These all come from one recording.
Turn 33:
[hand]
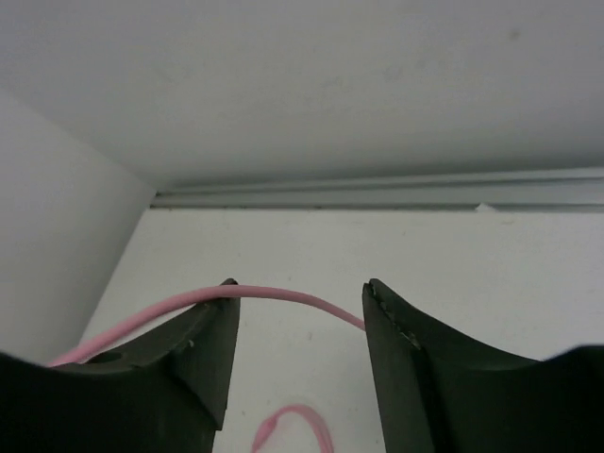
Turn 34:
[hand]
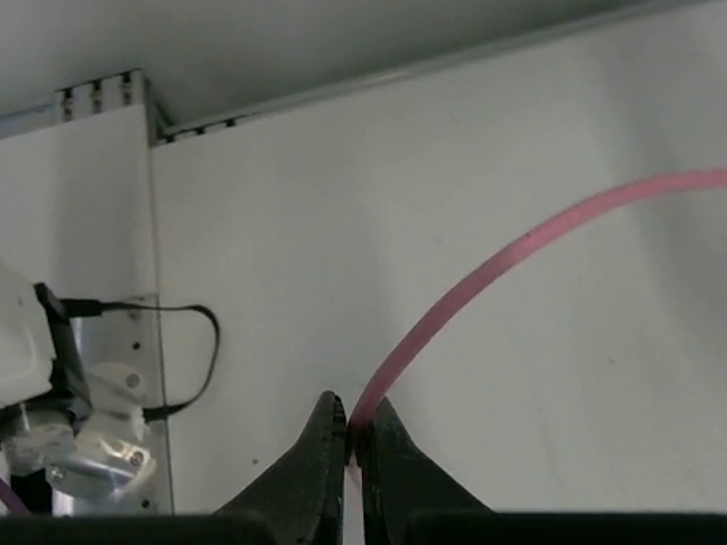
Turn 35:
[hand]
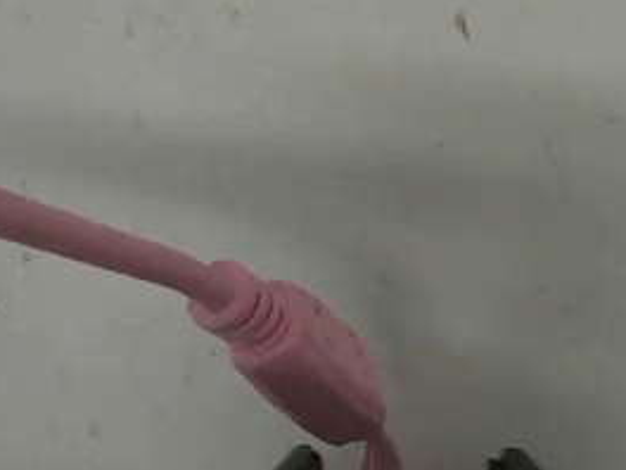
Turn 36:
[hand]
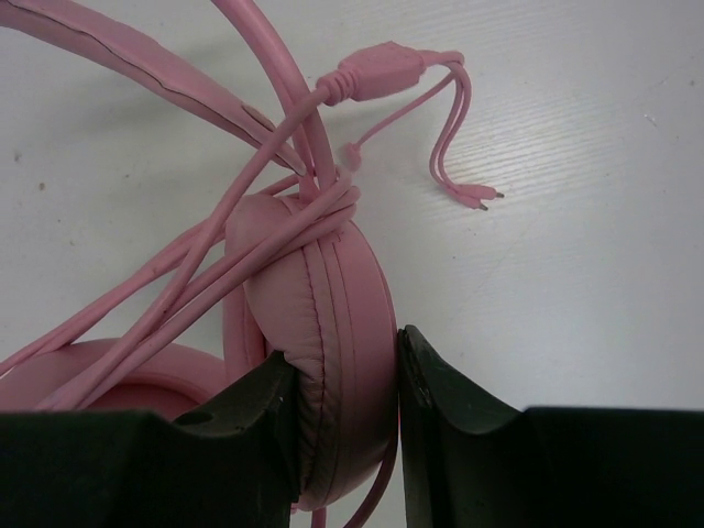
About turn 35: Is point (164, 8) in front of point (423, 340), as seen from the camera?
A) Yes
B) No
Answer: B
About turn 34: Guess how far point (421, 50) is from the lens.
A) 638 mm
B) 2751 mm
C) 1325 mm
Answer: A
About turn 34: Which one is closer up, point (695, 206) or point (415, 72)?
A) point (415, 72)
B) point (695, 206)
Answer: B
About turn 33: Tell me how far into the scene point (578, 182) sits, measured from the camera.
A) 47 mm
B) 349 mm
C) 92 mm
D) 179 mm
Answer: B
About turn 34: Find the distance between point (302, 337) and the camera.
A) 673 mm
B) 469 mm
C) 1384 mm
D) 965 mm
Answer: B
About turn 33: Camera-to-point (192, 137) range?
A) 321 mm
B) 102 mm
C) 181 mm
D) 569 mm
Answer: D
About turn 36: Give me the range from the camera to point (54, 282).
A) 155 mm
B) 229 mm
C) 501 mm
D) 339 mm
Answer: D
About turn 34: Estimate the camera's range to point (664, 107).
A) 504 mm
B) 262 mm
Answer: A
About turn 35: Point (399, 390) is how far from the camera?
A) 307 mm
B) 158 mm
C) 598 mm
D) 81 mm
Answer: B
